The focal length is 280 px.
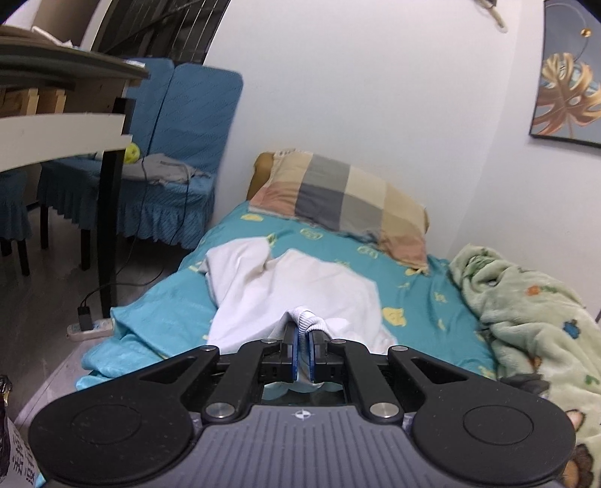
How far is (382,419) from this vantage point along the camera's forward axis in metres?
0.059

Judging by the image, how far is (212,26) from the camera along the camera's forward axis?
102.8cm

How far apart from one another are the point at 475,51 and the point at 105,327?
2166mm

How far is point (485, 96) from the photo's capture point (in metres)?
1.141

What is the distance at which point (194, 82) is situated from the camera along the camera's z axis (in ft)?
3.480

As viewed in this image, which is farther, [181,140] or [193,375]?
[181,140]

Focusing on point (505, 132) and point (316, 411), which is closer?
point (316, 411)

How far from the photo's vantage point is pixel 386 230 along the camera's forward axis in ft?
3.357

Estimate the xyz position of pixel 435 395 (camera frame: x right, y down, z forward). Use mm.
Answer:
(35, 35, 64)

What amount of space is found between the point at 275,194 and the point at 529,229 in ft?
3.489

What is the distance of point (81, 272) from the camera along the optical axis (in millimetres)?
1016

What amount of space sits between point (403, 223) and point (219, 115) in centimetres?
93.7

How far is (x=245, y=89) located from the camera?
1150 millimetres

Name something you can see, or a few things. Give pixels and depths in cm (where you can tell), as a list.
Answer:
- desk (56, 113)
- power strip (90, 327): 76.7 cm
- checked pillow (338, 199): 103.9 cm
- green blanket (526, 300): 52.8 cm
- blue-covered chair (180, 150): 116.1 cm
- white garment (297, 285)

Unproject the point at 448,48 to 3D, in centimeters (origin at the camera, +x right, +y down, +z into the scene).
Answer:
(77.4, -113.2, 104.7)

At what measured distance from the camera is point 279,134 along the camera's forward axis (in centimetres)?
123.4

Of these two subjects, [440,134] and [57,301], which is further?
[440,134]

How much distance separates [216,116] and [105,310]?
0.946m
